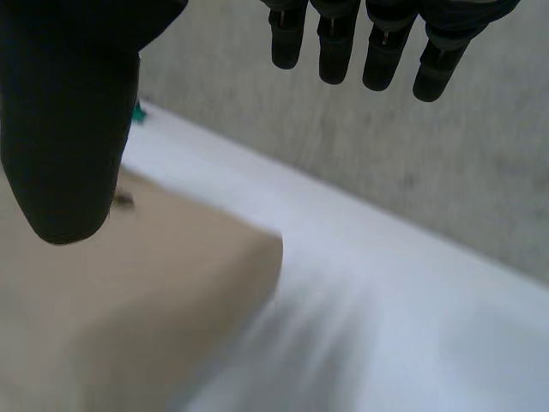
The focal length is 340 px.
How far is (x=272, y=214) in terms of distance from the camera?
464mm

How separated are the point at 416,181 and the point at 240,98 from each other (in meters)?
0.407

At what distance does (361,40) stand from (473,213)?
14.27 inches

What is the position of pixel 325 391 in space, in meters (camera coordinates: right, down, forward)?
(0.036, 0.127, 0.226)

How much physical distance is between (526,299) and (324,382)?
405 millimetres

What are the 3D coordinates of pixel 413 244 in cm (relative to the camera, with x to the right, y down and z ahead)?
(22.5, 6.5, 53.2)

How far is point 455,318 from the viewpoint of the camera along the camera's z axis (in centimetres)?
36.0

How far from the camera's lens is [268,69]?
0.703m

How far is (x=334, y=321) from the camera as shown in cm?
29.5

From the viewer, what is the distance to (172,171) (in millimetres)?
496

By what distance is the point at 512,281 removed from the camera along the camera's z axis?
52.5 cm

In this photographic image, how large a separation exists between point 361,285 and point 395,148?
342mm

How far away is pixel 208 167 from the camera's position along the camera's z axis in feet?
1.832

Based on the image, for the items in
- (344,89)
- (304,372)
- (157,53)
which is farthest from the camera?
(157,53)

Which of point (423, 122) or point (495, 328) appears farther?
point (423, 122)

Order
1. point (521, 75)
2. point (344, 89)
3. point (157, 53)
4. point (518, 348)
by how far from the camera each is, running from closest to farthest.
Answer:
point (518, 348) < point (521, 75) < point (344, 89) < point (157, 53)

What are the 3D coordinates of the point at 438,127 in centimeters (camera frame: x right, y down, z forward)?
(28.6, -13.0, 57.6)

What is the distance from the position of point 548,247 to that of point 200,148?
0.616m

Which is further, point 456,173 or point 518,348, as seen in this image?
point 456,173

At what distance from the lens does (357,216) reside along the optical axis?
1.870 feet

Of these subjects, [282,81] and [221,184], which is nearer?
[221,184]

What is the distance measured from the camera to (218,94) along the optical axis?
0.774 m

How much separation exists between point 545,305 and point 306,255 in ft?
1.211
